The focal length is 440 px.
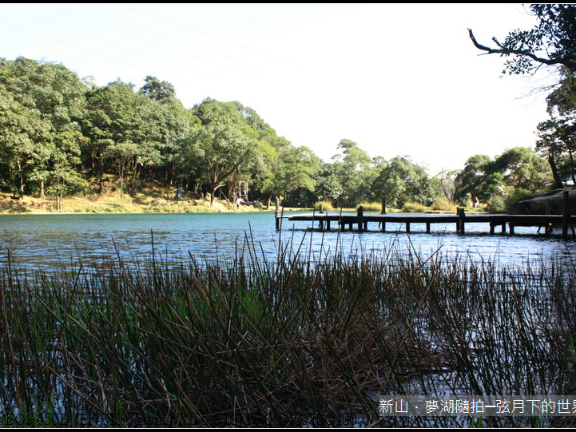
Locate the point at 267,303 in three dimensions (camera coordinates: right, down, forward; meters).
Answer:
(-0.09, 0.39, 1.98)

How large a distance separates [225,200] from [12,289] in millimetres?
36177

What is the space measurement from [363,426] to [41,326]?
6.12ft

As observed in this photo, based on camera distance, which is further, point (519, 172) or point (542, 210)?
point (519, 172)

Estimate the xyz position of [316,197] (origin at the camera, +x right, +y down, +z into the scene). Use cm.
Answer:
(270, -173, 4194)

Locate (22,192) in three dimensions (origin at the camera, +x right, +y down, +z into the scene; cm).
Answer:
(-1633, -148, 2704)

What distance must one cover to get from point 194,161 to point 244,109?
23.4 meters

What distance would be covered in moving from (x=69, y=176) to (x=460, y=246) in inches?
998

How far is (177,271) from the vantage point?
2.84m

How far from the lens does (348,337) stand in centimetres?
232

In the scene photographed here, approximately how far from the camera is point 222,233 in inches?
569

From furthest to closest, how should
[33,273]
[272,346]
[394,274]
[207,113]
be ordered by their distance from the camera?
[207,113] → [33,273] → [394,274] → [272,346]

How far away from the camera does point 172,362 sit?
1891 mm

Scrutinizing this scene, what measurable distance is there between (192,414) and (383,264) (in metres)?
2.51

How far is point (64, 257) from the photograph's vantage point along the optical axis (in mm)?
7906

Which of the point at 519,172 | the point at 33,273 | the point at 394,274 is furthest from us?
the point at 519,172

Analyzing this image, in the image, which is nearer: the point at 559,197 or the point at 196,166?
the point at 559,197

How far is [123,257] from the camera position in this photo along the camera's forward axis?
24.9 ft

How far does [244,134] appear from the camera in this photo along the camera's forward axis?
3687 centimetres

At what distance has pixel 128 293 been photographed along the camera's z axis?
6.35 feet

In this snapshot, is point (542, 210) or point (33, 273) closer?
point (33, 273)

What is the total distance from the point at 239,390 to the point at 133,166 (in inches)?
1424

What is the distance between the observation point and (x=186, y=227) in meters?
17.2
